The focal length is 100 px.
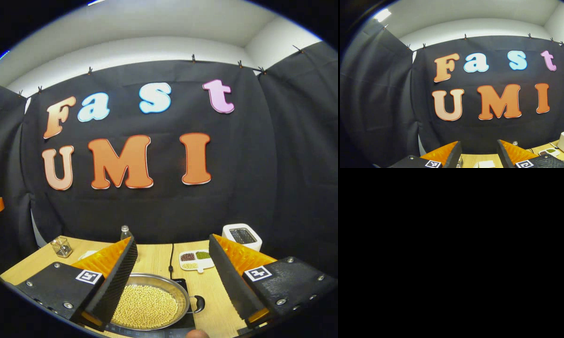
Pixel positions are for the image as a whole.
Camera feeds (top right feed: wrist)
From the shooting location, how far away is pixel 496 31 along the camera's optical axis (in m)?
0.88

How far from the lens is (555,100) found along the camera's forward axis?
430 mm

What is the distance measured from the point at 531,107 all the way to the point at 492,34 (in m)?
0.97

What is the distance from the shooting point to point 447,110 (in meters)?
0.80

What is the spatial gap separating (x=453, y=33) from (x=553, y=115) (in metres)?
1.54

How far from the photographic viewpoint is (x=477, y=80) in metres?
0.74

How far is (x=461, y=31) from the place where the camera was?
1078mm

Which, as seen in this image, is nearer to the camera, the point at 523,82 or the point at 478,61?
the point at 523,82

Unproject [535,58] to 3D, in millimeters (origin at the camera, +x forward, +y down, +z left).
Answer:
(572, -296, -704)

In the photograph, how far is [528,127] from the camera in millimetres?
496

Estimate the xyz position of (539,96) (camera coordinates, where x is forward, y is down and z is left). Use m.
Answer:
(0.504, 0.094, -0.680)

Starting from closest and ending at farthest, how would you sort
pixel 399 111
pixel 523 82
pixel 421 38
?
pixel 523 82
pixel 399 111
pixel 421 38

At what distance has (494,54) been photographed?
73.2 cm

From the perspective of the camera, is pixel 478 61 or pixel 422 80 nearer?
pixel 478 61

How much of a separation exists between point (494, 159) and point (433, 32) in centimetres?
183.3

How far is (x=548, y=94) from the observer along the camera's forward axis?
1.553 ft

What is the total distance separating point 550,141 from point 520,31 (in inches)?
57.11
